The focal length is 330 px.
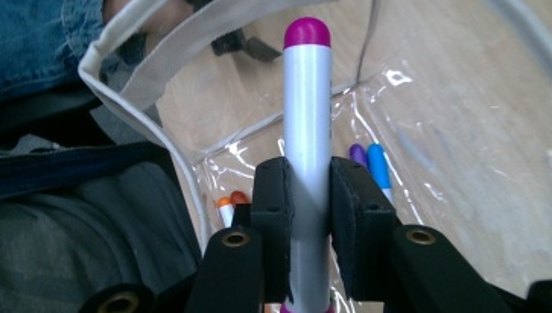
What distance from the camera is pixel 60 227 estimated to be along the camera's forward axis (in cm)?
33.1

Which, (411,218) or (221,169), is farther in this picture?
(221,169)

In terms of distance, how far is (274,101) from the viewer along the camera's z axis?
1.201 feet

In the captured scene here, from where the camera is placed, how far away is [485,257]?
30.2 cm

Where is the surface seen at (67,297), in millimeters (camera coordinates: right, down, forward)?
(-187, 127, 295)

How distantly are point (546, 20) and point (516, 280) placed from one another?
27.3cm

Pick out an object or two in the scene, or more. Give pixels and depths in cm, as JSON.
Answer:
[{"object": "marker", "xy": [307, 131], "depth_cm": 10.4}]

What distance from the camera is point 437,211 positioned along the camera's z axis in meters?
0.32

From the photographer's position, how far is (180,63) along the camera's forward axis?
21.8 cm

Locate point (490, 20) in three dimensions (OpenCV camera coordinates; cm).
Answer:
(23.4, -14.9, 35.8)

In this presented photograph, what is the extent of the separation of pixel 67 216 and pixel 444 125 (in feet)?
1.32

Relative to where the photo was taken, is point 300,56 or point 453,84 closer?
point 300,56

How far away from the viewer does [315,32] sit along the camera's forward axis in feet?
0.34

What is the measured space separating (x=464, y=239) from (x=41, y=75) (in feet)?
1.57

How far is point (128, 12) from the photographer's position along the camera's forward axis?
0.17 m

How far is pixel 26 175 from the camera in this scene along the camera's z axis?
1.174 ft

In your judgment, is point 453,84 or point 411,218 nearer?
point 411,218

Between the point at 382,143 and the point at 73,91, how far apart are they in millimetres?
363
